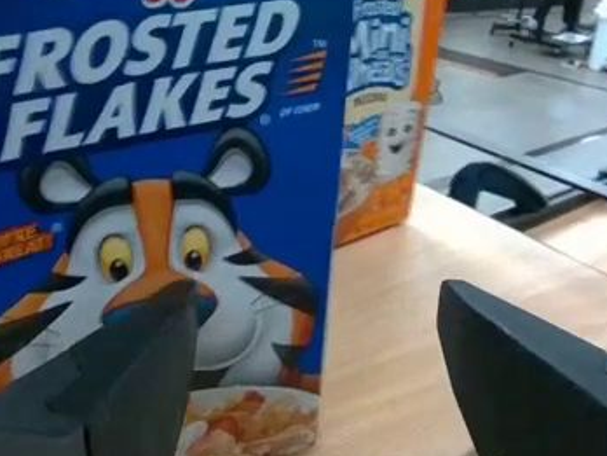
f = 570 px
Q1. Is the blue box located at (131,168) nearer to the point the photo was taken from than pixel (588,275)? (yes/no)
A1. yes

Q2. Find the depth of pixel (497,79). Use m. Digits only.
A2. 4.493

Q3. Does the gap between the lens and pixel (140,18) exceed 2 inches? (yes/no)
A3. yes

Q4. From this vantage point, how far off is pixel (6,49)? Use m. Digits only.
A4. 0.072

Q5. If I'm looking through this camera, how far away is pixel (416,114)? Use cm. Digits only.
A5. 22.6

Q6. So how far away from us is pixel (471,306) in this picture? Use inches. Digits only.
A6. 3.7

